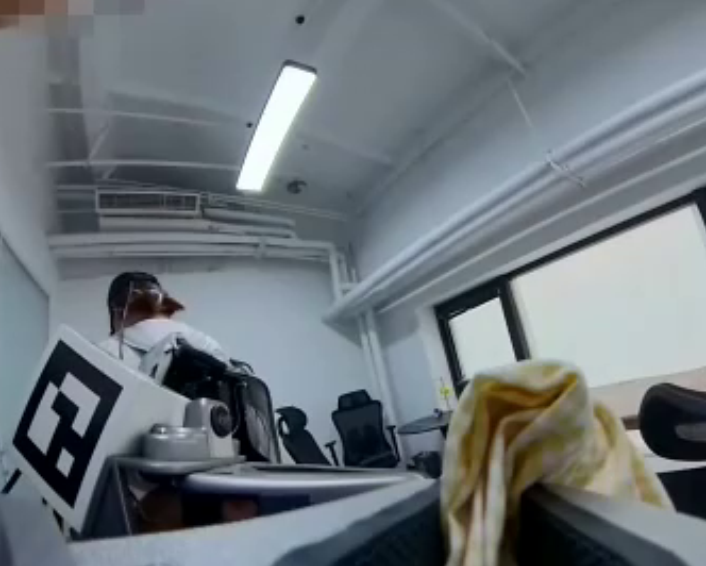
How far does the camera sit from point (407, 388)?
About 3479 millimetres.

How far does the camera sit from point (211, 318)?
About 3525 millimetres.

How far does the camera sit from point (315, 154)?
About 3379 millimetres.

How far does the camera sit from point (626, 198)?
About 1536 millimetres.

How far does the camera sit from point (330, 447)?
About 2921 millimetres.

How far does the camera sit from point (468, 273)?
About 2769 millimetres.

